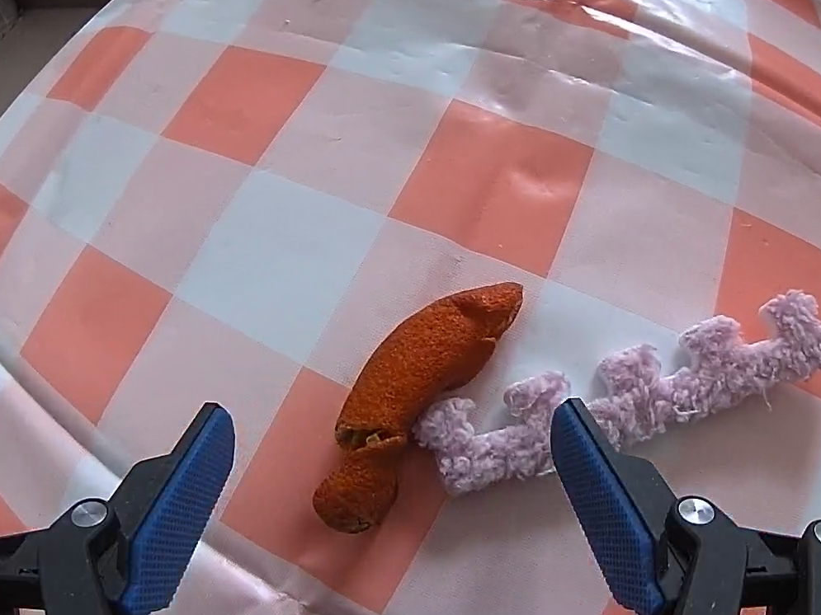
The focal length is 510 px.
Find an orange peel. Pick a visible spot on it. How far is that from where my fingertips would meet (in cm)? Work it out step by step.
Where the fingertips would meet: at (392, 413), depth ≈ 13.1 cm
Orange peel: at (416, 385), depth ≈ 12.7 cm
Forward = object depth - fingertip depth = 12.7 - 13.1 = -0.4 cm
Right of the fingertips ≈ 0.6 cm
Down from the fingertips ≈ -0.8 cm
Distance = √(forward² + right² + down²) = √((-0.4)² + 0.6² + (-0.8)²) = 1.1 cm
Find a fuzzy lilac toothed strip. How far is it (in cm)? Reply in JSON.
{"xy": [641, 394], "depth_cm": 12.4}
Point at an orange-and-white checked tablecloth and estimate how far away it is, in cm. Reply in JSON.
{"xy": [319, 130], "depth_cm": 18.6}
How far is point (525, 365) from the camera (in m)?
0.143
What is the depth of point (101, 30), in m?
0.245
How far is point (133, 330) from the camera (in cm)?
16.4
